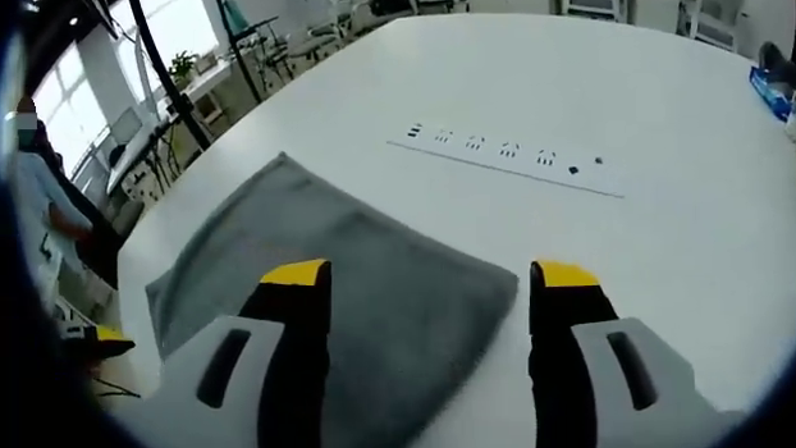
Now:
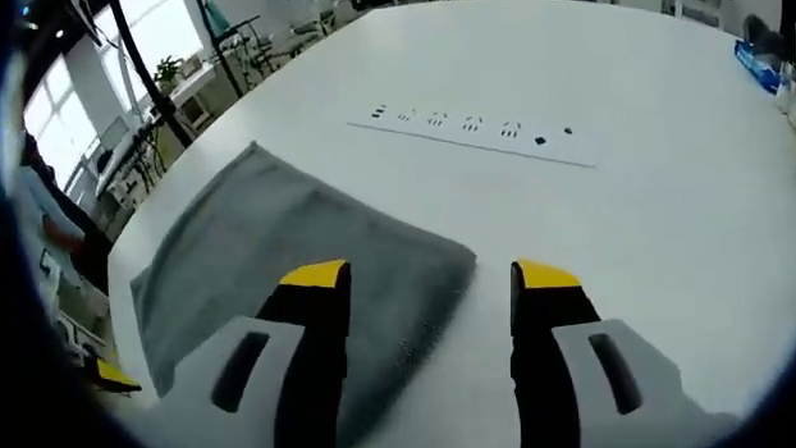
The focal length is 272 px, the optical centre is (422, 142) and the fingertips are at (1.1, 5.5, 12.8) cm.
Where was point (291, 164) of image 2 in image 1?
[325, 179]
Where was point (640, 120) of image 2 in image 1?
[661, 150]
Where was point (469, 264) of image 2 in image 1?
[511, 288]
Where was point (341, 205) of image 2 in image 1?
[382, 226]
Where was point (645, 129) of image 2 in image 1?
[666, 159]
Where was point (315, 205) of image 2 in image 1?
[354, 225]
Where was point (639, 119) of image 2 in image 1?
[660, 149]
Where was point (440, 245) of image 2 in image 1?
[487, 270]
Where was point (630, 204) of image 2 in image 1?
[651, 232]
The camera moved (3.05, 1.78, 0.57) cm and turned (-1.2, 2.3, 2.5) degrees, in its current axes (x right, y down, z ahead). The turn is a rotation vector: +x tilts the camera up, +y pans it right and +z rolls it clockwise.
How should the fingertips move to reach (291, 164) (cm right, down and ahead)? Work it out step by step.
In image 1: (325, 179)
Lens distortion: too large to triangulate
Depth by eye ≈ 30.7 cm
Right of the camera ≈ -16.2 cm
Down from the camera ≈ 2.7 cm
From the fingertips = (right, down, depth) − fingertips = (-16.2, 2.7, 30.7) − (1.1, 5.5, 12.8) = (-17.3, -2.8, 17.9) cm
Between the fingers? no
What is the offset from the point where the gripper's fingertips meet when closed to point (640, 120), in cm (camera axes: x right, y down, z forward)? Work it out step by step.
In image 1: (661, 150)
Lens distortion: too large to triangulate
Depth by eye ≈ 22.2 cm
Right of the camera ≈ 23.6 cm
Down from the camera ≈ -2.4 cm
From the fingertips = (right, down, depth) − fingertips = (23.6, -2.4, 22.2) − (1.1, 5.5, 12.8) = (22.5, -7.9, 9.4) cm
Between the fingers? no
